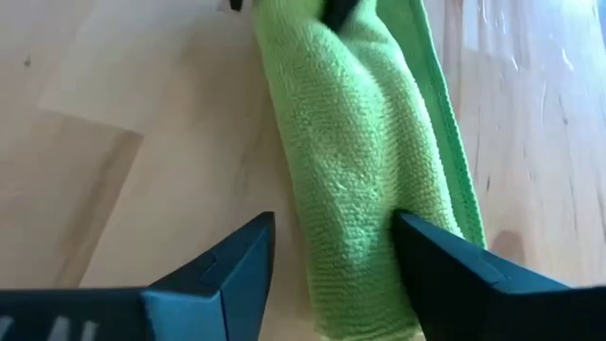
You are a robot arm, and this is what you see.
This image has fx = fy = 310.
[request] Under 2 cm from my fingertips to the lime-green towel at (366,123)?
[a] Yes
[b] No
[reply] b
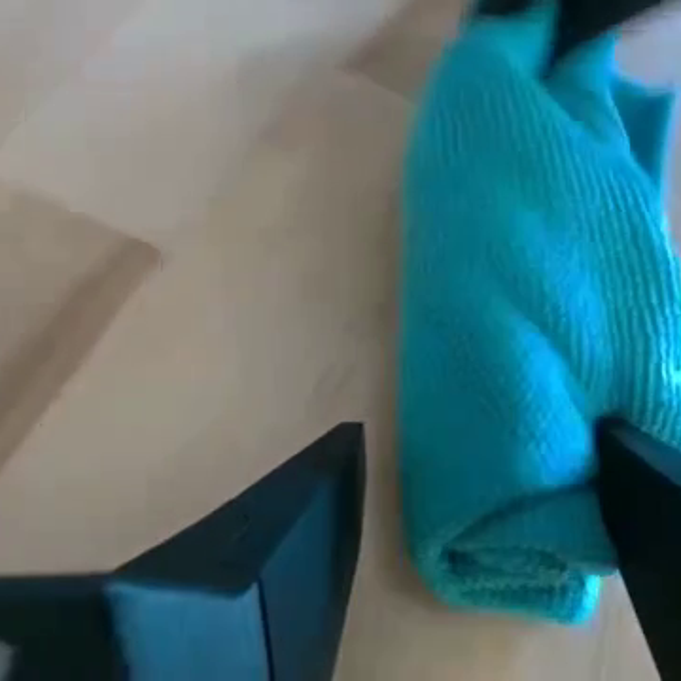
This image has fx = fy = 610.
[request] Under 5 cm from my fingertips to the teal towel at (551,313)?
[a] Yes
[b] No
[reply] a
